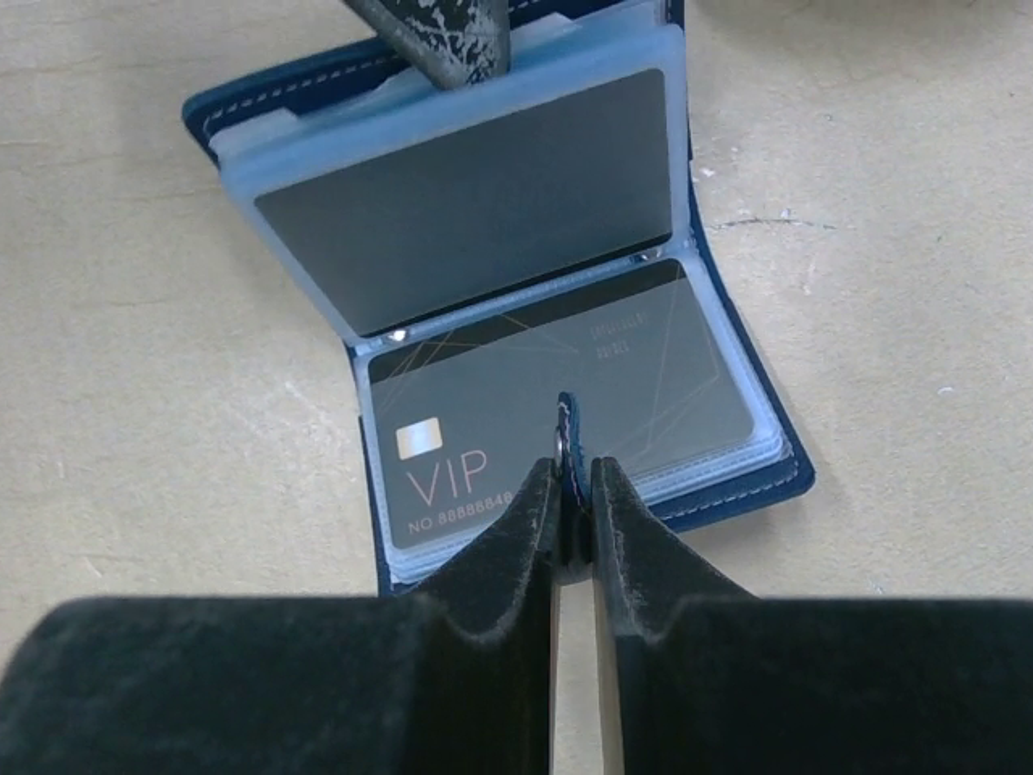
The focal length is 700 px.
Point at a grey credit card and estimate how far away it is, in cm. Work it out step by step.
Location: (610, 343)
Endpoints: (381, 458), (715, 347)
Size in the image = sqrt((715 - 381)**2 + (458 - 347)**2) = 352 px
Physical size ~ 8.7 cm
Depth = focal length * physical size / size in the image = 700 * 8.7 / 352 = 17.3 cm
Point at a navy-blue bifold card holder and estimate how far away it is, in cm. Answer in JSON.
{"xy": [472, 213], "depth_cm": 15.7}
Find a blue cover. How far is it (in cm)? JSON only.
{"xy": [305, 84], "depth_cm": 13.2}
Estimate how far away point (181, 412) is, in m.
0.195
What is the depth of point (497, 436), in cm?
17.2
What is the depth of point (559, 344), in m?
0.177
